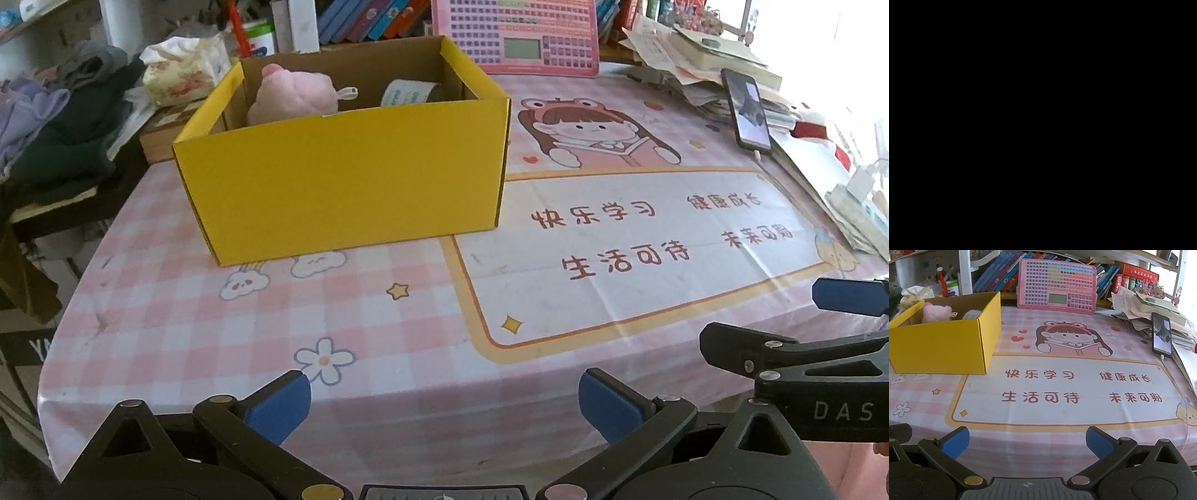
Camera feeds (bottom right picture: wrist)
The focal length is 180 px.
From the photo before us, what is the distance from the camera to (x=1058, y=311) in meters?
0.681

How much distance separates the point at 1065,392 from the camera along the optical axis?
32.5 cm

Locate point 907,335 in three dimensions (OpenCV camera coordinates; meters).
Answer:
(-0.256, -0.080, 0.271)

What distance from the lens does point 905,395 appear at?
280mm

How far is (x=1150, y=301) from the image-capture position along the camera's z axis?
0.550 metres

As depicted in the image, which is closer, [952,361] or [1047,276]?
[952,361]

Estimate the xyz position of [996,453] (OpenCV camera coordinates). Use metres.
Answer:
(-0.064, 0.111, 0.235)

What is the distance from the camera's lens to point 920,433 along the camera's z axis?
0.758 feet

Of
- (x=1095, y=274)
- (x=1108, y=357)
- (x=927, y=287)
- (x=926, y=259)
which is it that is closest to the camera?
(x=1108, y=357)

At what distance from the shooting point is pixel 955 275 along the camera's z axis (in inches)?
28.57

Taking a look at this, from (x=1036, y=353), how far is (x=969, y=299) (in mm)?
239

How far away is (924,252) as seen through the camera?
69.5 centimetres

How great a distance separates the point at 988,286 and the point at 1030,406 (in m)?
0.653

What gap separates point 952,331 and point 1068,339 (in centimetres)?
31.1

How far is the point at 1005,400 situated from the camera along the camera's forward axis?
299 millimetres

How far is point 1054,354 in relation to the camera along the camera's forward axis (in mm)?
422

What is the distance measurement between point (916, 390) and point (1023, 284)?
55.5cm

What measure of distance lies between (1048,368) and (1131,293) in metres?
0.620

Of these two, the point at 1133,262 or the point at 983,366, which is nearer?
the point at 983,366

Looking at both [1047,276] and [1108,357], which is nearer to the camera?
[1108,357]

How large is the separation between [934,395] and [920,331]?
0.405 ft

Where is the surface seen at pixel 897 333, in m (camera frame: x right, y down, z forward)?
(-0.282, -0.088, 0.265)

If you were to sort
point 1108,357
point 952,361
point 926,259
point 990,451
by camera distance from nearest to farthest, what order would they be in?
point 990,451 → point 952,361 → point 1108,357 → point 926,259
